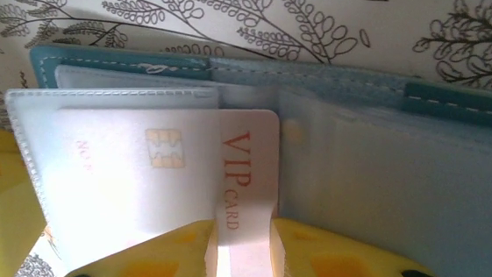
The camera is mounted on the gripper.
EE-frame vertical error the card holder at pixel column 415, row 179 = 3.1 cm up
the card holder at pixel column 415, row 179 side relative to gripper (left/right) = right
the card holder at pixel column 415, row 179 depth estimate = 6.5 cm
